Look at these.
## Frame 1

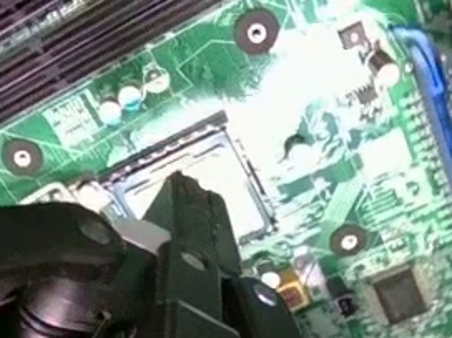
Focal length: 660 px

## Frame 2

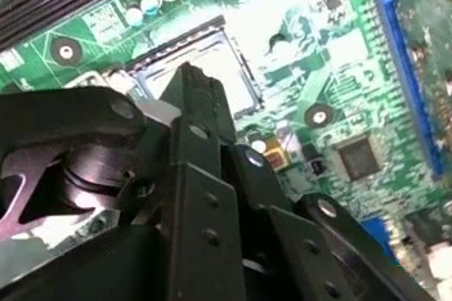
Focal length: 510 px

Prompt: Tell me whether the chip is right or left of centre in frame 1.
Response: right

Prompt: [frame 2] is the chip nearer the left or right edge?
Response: right

